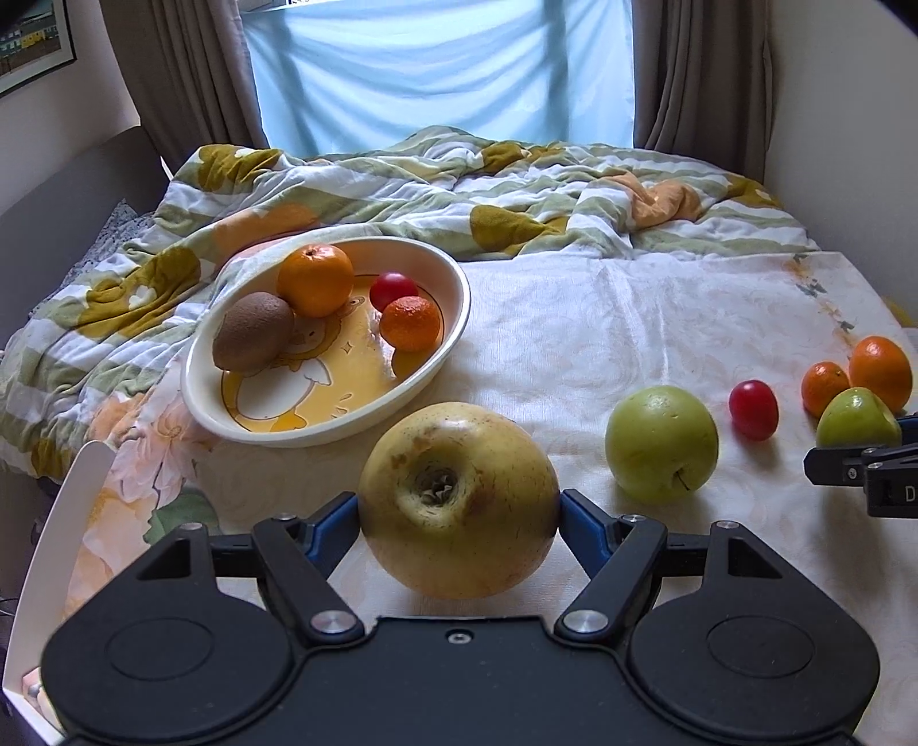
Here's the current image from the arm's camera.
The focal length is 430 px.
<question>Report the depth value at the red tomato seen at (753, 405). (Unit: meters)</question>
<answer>0.189 meters</answer>
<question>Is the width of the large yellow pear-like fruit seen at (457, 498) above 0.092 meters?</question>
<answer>No</answer>
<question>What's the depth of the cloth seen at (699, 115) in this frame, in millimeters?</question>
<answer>948 millimeters</answer>
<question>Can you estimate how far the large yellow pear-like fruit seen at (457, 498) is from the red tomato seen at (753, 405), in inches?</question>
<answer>6.9 inches</answer>
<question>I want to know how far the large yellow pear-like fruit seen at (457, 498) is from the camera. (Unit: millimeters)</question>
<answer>117 millimeters</answer>
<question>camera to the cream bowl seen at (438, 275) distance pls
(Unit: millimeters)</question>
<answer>283 millimeters</answer>
